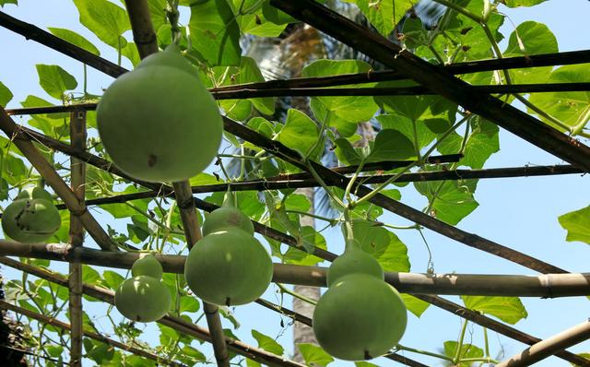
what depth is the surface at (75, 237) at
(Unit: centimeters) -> 243
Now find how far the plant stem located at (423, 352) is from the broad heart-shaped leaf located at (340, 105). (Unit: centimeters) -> 72
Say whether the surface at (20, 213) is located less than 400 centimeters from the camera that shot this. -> Yes.
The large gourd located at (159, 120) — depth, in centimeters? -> 145
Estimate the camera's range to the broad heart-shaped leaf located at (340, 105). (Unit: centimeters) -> 219
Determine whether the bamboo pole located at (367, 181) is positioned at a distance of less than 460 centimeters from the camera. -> Yes.
